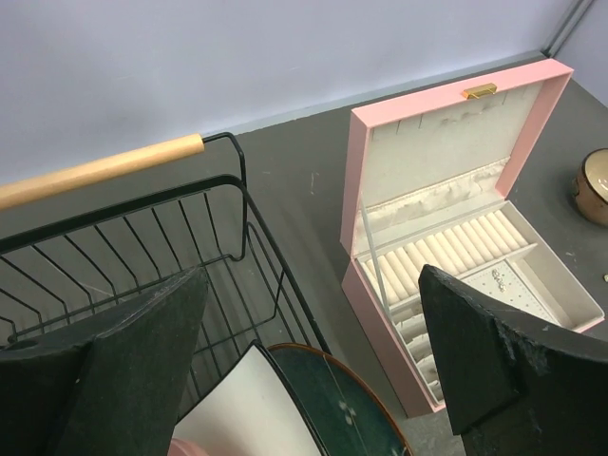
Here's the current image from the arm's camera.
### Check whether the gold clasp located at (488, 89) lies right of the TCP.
yes

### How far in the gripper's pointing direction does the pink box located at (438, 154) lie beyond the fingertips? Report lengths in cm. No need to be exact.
23 centimetres

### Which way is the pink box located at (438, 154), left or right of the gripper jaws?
right

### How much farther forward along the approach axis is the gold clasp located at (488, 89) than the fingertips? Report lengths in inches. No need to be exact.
9 inches

